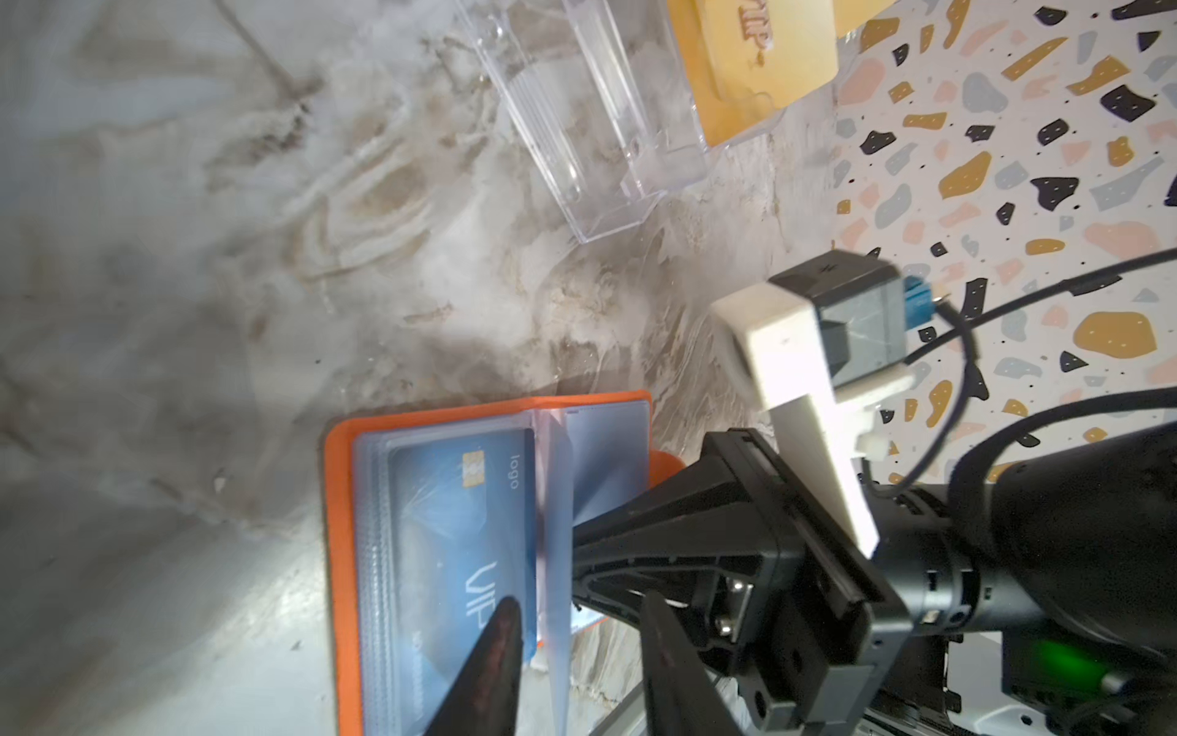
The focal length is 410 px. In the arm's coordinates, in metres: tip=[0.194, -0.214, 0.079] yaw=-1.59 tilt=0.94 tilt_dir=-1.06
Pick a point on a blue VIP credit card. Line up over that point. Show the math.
Blue VIP credit card: at (463, 481)
Where the gripper would land: (432, 551)
Gap right in the image ~ 0.011 m
Gap up in the image ~ 0.019 m
Image right, in the arm's axes = (cos(yaw), sin(yaw)) = (cos(-1.59), sin(-1.59)) = (-0.019, -1.000)
Image up, in the arm's axes = (-sin(yaw), cos(yaw)) = (1.000, -0.019)
Move = gap right * image right + gap up * image up = 0.011 * (-0.019, -1.000) + 0.019 * (1.000, -0.019) = (0.019, -0.011) m
Goal = tip + move = (0.194, -0.214) + (0.019, -0.011) = (0.213, -0.225) m
Distance to move = sqrt(0.019**2 + (-0.011)**2) = 0.022 m
Lined up already (within 0.02 m)? 0.022 >= 0.02, so no
